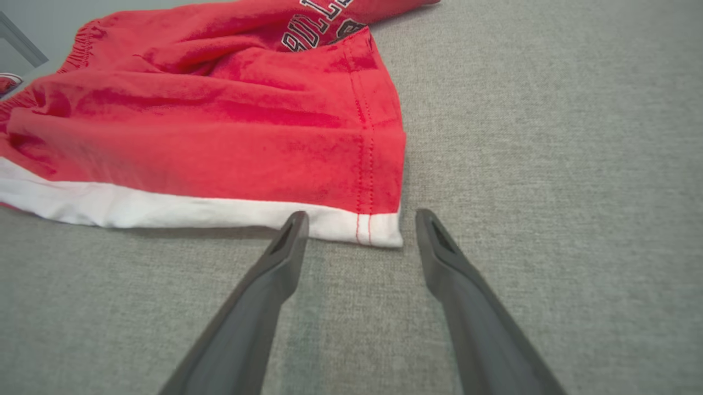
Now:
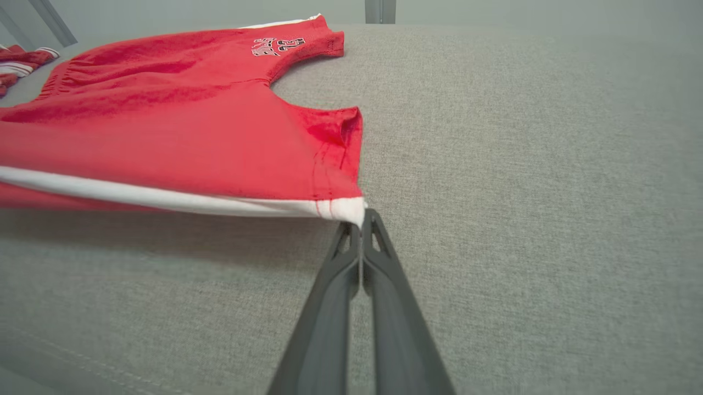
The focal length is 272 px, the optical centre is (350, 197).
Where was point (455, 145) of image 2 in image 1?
[584, 121]
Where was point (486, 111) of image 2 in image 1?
[603, 65]
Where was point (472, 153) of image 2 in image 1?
[614, 131]
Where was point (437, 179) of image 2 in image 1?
[581, 180]
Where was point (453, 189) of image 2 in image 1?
[613, 195]
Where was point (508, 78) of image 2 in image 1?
[606, 18]
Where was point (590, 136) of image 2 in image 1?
out of view
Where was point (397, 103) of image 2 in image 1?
[469, 70]
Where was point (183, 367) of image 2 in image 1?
out of view
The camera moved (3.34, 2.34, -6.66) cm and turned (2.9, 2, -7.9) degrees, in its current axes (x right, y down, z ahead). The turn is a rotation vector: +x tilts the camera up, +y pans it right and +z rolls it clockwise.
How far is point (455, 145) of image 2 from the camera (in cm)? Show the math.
Same point in image 1: (584, 121)
Lens distortion: too large to triangulate
Depth by eye ≈ 19.6 cm
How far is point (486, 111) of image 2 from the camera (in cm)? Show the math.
Same point in image 1: (603, 65)
Lens distortion: too large to triangulate
Depth by eye ≈ 21.9 cm
